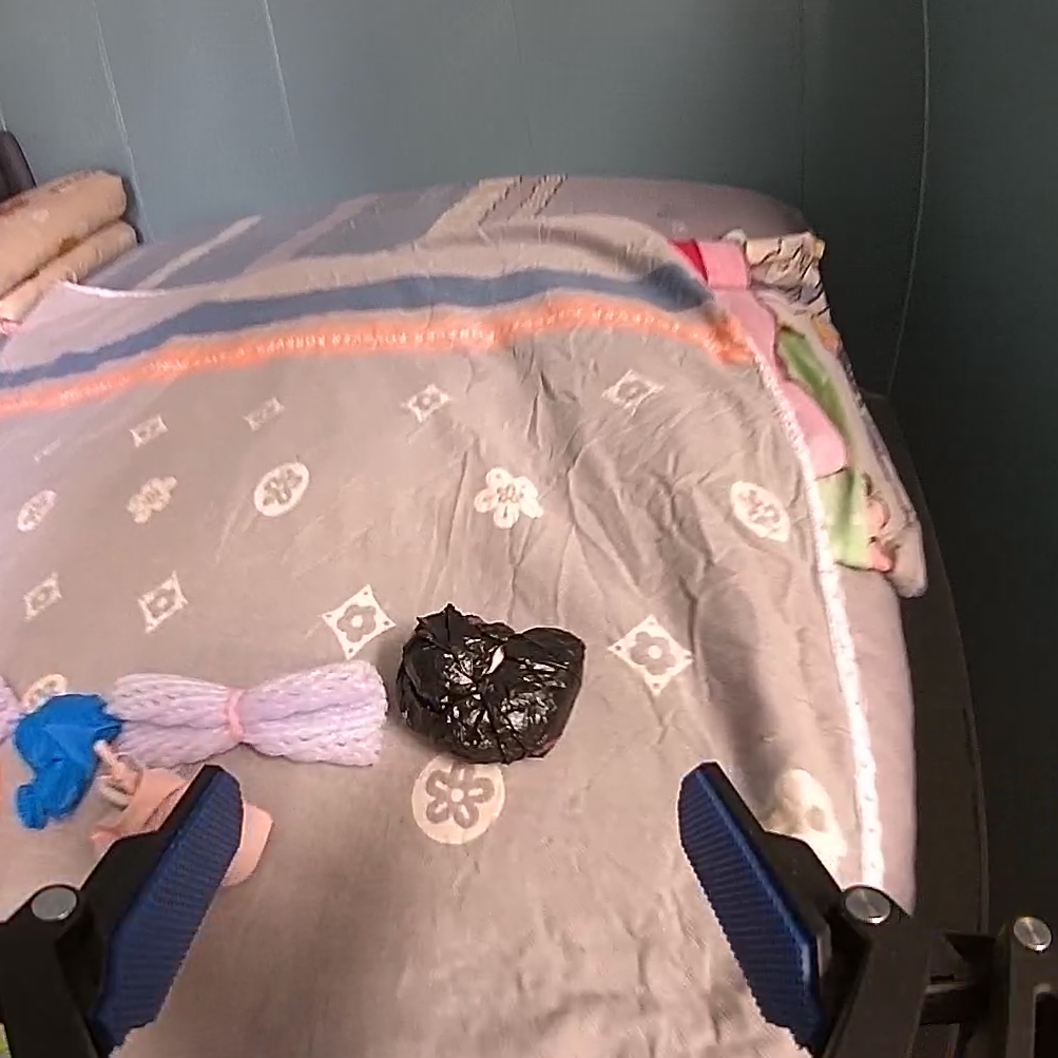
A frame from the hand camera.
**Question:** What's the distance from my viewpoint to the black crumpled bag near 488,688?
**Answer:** roughly 27.9 centimeters

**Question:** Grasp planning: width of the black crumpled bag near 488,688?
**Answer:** roughly 8.1 centimeters

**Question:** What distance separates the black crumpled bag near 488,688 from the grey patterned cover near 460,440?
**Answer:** roughly 22.3 centimeters

